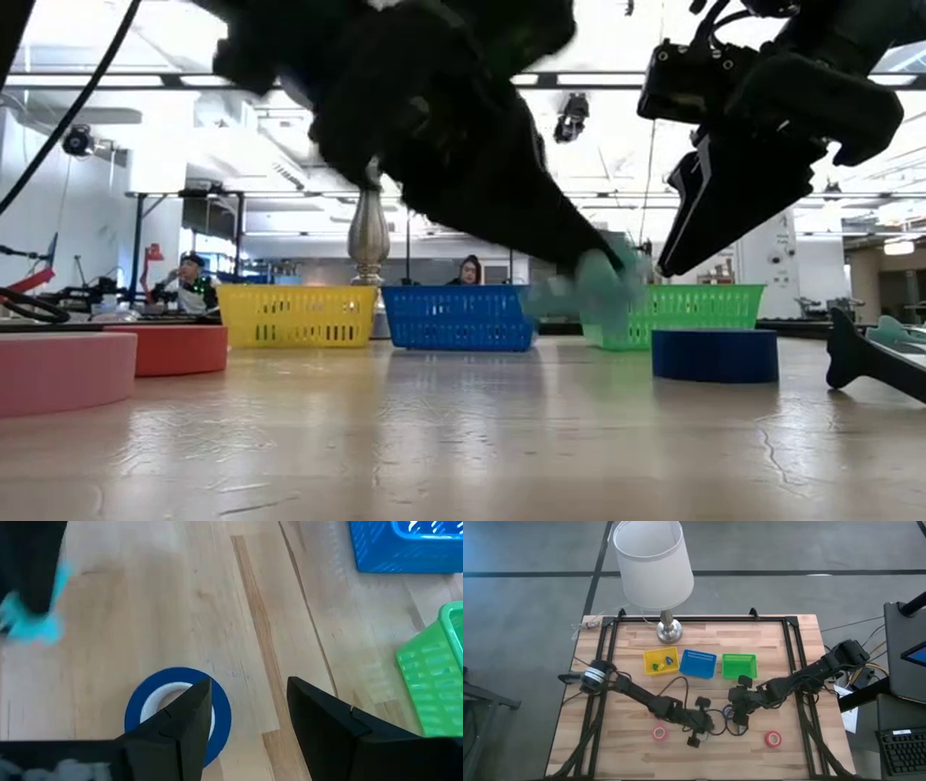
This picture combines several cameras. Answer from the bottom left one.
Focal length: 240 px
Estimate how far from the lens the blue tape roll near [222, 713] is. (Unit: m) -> 0.140 metres
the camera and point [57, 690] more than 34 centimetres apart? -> no
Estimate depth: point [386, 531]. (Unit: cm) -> 14.7 centimetres
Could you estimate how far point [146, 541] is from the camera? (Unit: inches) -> 7.7 inches
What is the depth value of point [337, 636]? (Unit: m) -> 0.181 metres
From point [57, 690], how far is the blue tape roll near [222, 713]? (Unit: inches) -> 4.5 inches
